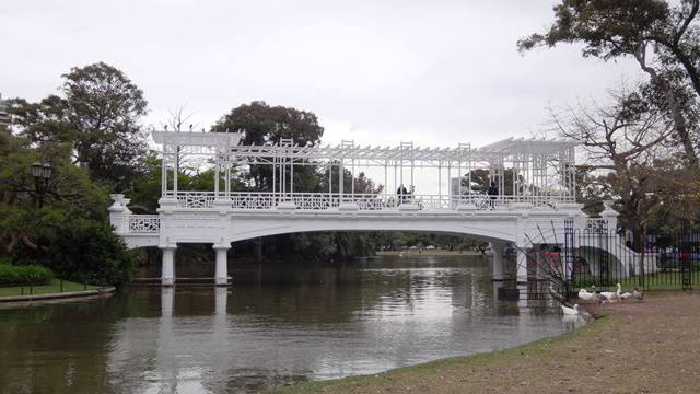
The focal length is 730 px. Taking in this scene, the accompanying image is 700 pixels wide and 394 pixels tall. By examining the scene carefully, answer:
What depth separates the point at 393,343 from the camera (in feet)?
53.5

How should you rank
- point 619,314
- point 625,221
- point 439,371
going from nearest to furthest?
point 439,371 → point 619,314 → point 625,221

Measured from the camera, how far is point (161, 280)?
3531 cm

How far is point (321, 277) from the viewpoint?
45312 mm

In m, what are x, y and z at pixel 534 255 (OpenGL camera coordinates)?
(10.91, -3.47, -43.19)

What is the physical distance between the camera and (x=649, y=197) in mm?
35500

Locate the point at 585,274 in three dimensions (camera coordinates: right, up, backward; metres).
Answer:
(11.64, -3.81, -36.00)

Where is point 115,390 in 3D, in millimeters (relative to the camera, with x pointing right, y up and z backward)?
(-3567, -2935, -11086)

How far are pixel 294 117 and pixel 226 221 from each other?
2932cm

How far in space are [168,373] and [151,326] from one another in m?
7.26

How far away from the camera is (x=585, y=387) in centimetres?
928

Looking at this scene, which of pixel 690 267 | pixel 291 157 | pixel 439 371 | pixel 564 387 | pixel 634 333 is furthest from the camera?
pixel 291 157

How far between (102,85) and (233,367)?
42.4 m

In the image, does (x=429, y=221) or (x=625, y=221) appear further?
(x=625, y=221)

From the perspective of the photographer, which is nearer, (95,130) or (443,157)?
(443,157)

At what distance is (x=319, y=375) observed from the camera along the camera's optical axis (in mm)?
12094

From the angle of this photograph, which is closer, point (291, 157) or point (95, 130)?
point (291, 157)

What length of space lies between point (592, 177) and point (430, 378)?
3600 cm

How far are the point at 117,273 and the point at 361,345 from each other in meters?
18.2

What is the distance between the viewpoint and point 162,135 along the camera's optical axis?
34312 millimetres

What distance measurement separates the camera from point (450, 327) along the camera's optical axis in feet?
63.7

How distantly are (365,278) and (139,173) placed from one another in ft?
67.1

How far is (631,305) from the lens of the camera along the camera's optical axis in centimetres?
2033
